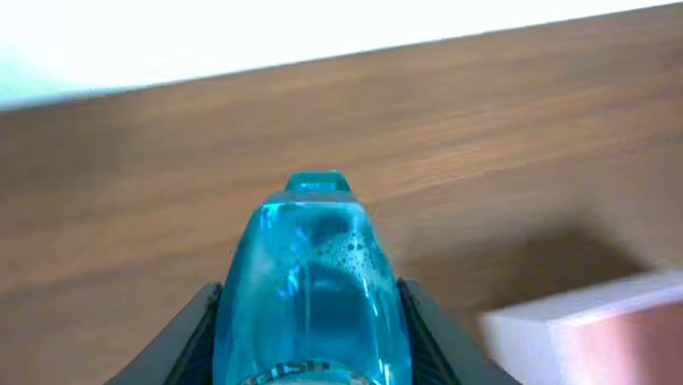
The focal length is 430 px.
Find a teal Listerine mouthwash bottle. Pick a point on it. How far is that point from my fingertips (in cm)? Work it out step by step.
Where the fingertips would meet: pixel (311, 305), depth ≈ 9.5 cm
Teal Listerine mouthwash bottle: pixel (310, 319), depth ≈ 7.2 cm
Forward = object depth - fingertip depth = 7.2 - 9.5 = -2.3 cm
Right of the fingertips ≈ 0.0 cm
Down from the fingertips ≈ -0.6 cm
Distance = √(forward² + right² + down²) = √((-2.3)² + 0.0² + (-0.6)²) = 2.4 cm
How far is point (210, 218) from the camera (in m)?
0.352
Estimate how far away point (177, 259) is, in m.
0.339
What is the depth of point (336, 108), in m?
0.397
